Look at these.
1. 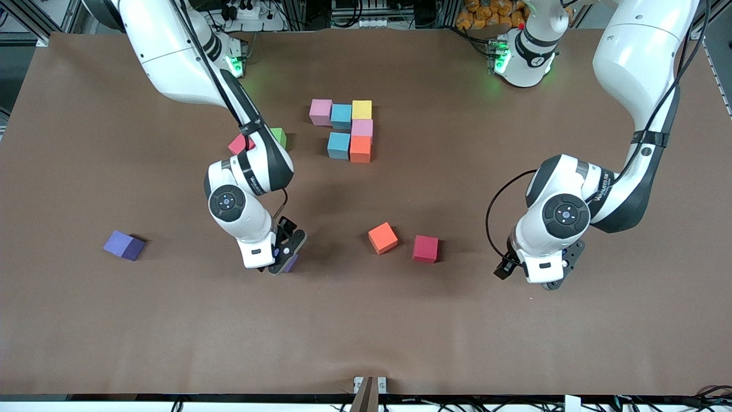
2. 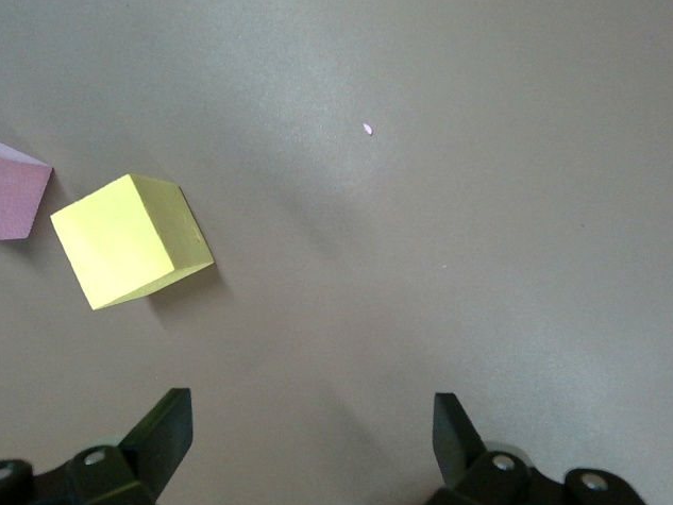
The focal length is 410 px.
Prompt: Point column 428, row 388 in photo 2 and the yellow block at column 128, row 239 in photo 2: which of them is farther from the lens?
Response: point column 428, row 388 in photo 2

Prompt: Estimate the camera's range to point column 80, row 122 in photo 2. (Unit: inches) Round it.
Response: 12

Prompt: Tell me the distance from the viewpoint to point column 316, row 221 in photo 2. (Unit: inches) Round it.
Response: 11

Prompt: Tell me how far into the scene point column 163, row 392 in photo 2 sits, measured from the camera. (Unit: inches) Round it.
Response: 12

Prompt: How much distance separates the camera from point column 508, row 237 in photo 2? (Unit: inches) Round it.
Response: 11

